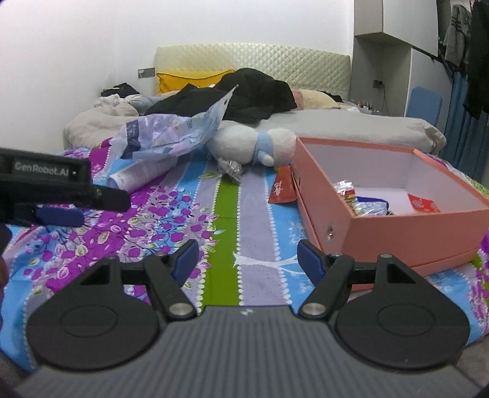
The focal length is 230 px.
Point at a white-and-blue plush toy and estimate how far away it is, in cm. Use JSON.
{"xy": [238, 143], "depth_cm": 52.9}
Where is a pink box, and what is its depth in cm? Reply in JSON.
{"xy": [432, 242], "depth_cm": 21.8}
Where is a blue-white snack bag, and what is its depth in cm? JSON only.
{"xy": [158, 136], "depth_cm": 51.1}
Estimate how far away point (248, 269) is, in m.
0.295
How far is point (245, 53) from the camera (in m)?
1.713
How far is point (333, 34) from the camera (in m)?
1.681
